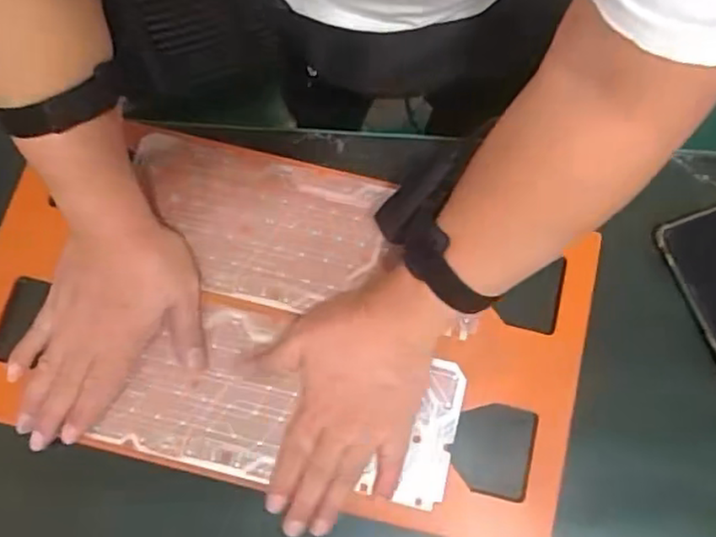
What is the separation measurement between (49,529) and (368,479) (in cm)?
81.3

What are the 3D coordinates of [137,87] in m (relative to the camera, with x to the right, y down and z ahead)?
(-0.142, -0.117, 0.431)

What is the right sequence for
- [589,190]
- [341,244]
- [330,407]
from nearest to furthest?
[589,190] → [330,407] → [341,244]

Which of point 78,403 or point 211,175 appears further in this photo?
point 211,175

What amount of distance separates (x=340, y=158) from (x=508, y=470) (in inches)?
10.39

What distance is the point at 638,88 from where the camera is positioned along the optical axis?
0.28 metres

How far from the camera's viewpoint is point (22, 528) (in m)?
1.05

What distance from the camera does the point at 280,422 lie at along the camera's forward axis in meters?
0.47

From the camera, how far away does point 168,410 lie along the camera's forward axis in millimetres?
481

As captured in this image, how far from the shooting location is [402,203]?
448mm

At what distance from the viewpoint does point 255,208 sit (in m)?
0.52

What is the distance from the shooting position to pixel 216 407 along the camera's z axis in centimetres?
48.0

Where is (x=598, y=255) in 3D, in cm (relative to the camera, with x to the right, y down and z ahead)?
(18.3, -1.1, 49.1)

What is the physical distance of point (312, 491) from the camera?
17.78 inches

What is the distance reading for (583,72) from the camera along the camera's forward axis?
30.5 cm

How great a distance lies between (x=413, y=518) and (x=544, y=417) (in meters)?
0.12

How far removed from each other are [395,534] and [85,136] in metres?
0.34

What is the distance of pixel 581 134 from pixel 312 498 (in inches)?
11.62

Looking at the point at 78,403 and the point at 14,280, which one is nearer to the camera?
the point at 78,403

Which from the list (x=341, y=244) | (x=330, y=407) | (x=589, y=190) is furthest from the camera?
(x=341, y=244)

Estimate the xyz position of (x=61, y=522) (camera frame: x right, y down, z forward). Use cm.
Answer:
(-45.7, 39.3, 107.8)

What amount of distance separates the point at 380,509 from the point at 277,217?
0.741 feet

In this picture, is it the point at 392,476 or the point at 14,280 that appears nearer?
the point at 392,476
